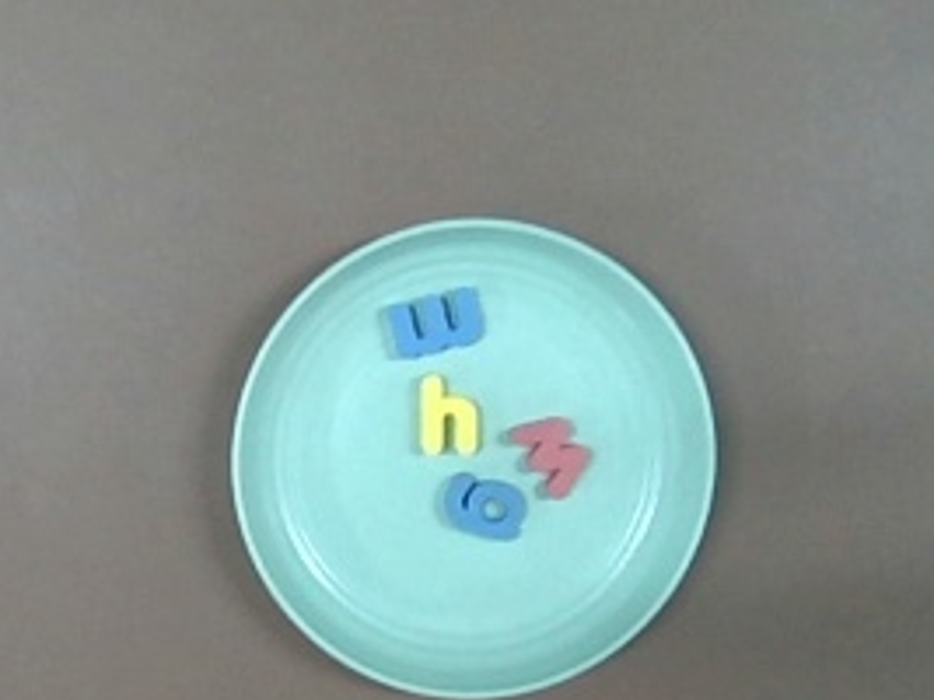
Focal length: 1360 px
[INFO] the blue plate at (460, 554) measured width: 20.0 cm.
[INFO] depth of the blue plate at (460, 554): 58.9 cm.
